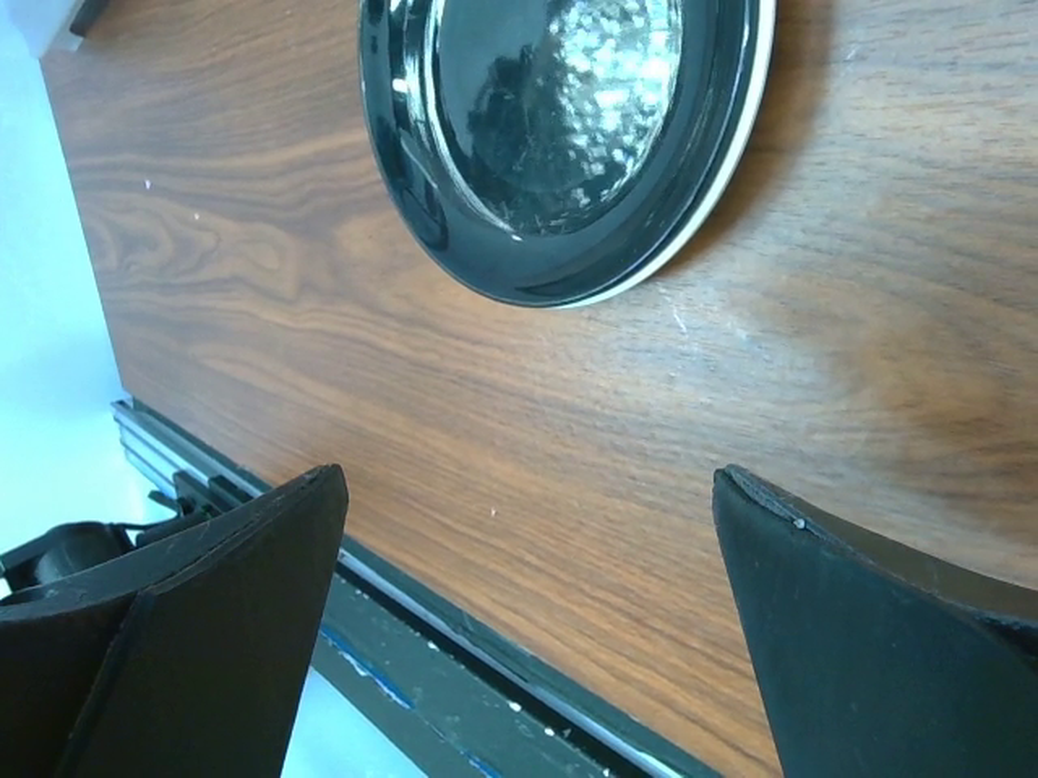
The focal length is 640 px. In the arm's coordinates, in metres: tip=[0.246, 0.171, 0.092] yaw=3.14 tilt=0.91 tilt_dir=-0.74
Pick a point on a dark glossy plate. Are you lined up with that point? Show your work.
Dark glossy plate: pixel (560, 138)
Where the gripper would land, going straight down: (700, 398)
Gap right in the image ≈ -0.042 m
Gap up in the image ≈ 0.078 m
Image right, in the arm's axes = (cos(yaw), sin(yaw)) = (cos(3.14), sin(3.14)) = (-1.000, 0.002)
Image up, in the arm's axes = (-sin(yaw), cos(yaw)) = (-0.002, -1.000)
Move = gap right · image right + gap up · image up = -0.042 · (-1.000, 0.002) + 0.078 · (-0.002, -1.000) = (0.042, -0.078) m
Goal = tip + move = (0.246, 0.171) + (0.042, -0.078) = (0.288, 0.093) m
Length of the move = √(0.042² + (-0.078)²) = 0.089 m
Lined up (within 0.02 m)? 0.089 ≥ 0.02, so no
